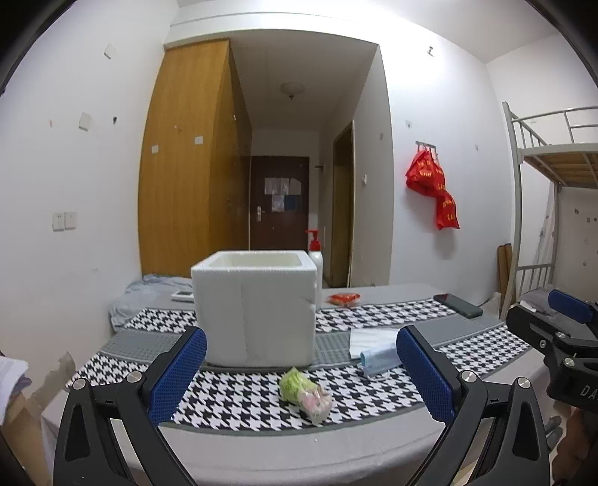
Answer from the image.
**Question:** is the spot at <385, 194> closer than 0.9 m to the camera
Return a boolean.
**Answer:** false

**Question:** How far away does the houndstooth table runner at <243, 396> sit from the point where this was shot? Roughly is fine.
**Answer:** 0.3 m

**Question:** If you measured straight from the white foam box at <258, 310> to the spot at <114, 264> with a ruler, what would you get? Roughly is fine.
**Answer:** 1.4 m

